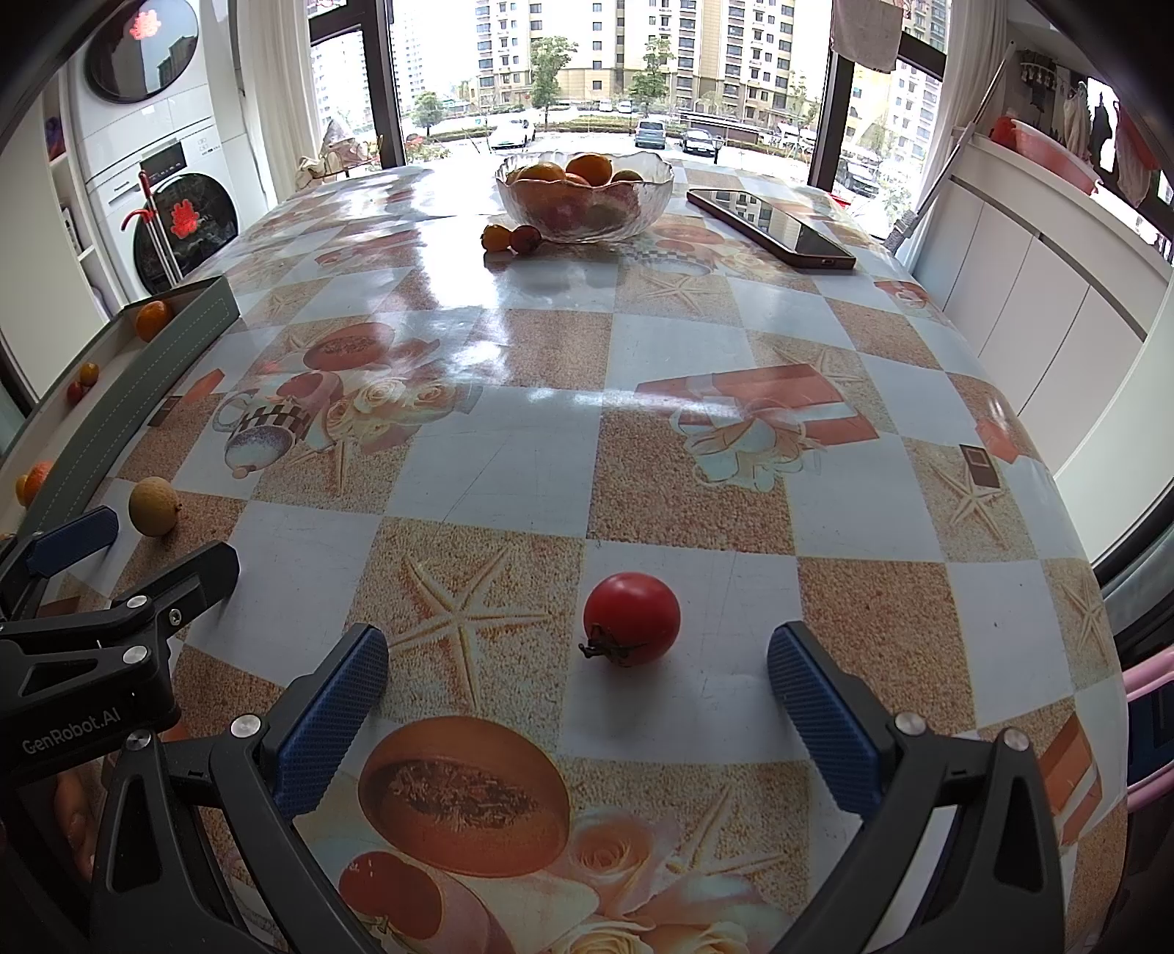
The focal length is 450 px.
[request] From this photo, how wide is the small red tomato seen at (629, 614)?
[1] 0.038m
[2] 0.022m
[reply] [2]
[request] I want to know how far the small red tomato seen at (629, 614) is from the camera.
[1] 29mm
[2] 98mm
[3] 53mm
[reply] [2]
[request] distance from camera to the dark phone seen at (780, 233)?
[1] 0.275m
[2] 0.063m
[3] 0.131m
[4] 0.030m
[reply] [1]
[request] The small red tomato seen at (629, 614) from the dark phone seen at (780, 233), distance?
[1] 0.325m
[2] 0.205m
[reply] [1]
